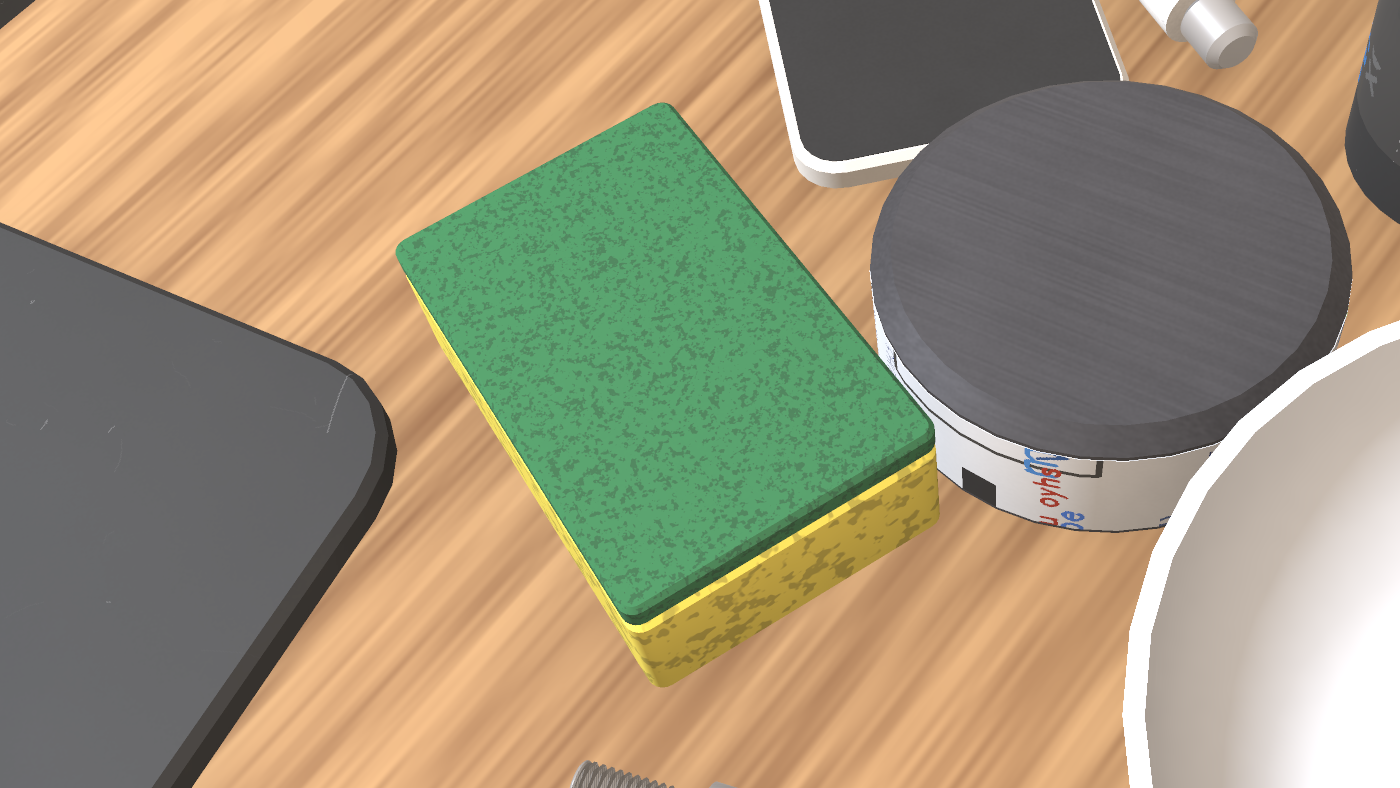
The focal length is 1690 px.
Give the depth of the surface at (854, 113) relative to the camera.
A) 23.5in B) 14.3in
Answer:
B
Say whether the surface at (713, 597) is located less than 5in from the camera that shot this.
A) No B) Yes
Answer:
A
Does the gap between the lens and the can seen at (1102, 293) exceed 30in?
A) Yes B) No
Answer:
B
